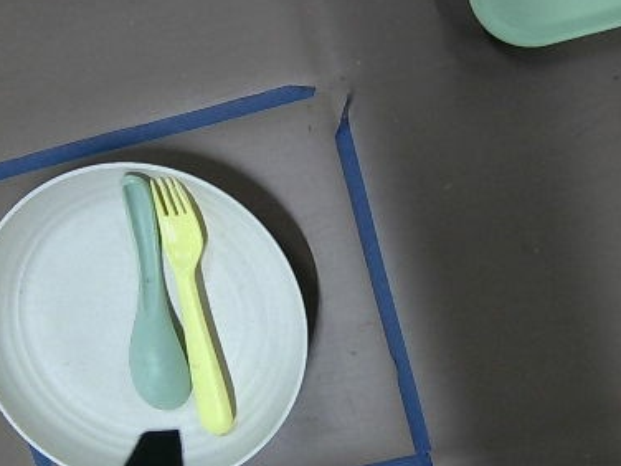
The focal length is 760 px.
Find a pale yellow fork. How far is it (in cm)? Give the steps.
Pixel: (194, 321)
Opposite edges: (172, 177), (220, 435)
Size in pixels = sqrt((220 - 172)**2 + (435 - 177)**2) = 262 px
True size ~ 16.0 cm
Distance from the camera = focal length * true size / size in pixels = 760 * 16.0 / 262 = 46.4 cm
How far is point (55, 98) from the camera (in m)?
0.443
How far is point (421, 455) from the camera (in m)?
0.473
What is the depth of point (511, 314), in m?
0.452
